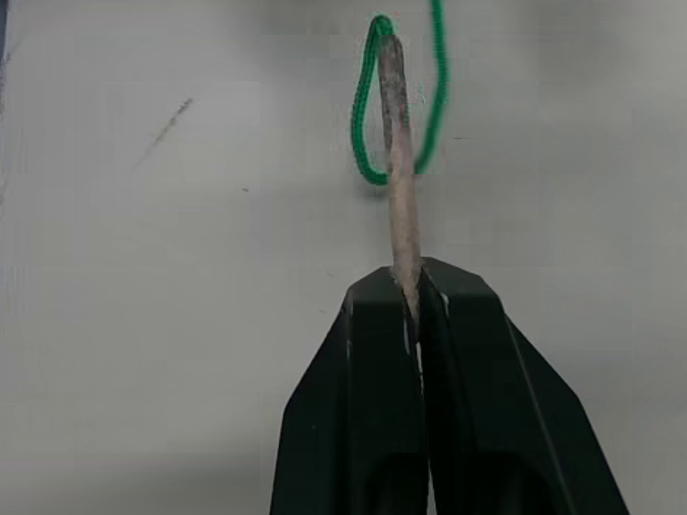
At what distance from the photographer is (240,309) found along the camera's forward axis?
0.125 meters

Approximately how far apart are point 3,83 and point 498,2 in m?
0.135

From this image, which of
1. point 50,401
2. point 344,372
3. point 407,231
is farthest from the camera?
point 50,401

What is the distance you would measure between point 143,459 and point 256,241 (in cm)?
5.1

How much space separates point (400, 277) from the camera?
0.090 metres

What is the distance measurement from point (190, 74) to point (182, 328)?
6.7cm

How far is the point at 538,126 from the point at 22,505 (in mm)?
141

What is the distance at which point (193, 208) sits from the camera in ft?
0.439

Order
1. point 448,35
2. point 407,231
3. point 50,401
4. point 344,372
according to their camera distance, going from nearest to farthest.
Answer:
point 344,372, point 407,231, point 50,401, point 448,35

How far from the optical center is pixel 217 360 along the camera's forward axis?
0.121m

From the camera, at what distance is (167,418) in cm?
11.7

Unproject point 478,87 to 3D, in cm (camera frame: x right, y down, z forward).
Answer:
(3.5, -4.4, 14.5)

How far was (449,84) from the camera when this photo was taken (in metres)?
0.145

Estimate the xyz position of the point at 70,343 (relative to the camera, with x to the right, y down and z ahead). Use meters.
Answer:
(-0.059, 0.018, 0.123)

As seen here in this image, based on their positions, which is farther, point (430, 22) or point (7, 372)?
point (430, 22)

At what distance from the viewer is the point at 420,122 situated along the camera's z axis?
5.54 inches

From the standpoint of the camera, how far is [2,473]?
0.113 m

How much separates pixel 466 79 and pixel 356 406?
0.108m

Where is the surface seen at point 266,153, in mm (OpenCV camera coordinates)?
(-19, -26, 139)

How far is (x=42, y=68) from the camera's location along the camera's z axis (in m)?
0.149

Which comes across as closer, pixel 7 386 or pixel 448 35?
pixel 7 386

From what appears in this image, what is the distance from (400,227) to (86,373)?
74mm
